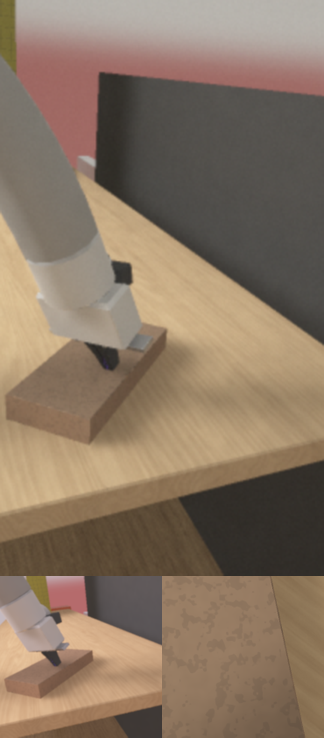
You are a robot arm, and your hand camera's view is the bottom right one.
Find the depth of the spot at (297, 670). A rough figure will do. Answer in a sentence.
=> The depth is 0.12 m.
Along the viewing direction, how far away is the spot at (288, 730)? A rough figure will do. Tell me briefly.
=> 0.09 m, roughly.
I'd like the distance from the camera to the spot at (182, 651). A rough figure will do. Answer in a sentence.
=> It's 0.09 m away.
What depth would a depth sensor at the camera report for the spot at (203, 664)? A rough figure will do. Answer in a sentence.
=> I'd say 0.09 m.
how far is the spot at (203, 664) from the spot at (284, 714) in real life
A rough figure will do. Tell me briefly.
=> About 0.03 m, straight-line.
Depth of the spot at (202, 651) from the viewer? A rough figure will do. Tell me briefly.
=> 0.09 m, roughly.
Tell me how far it is between the spot at (202, 651) and the spot at (288, 730). A rough figure will do. Answer in a sentence.
=> I'd say 0.03 m.
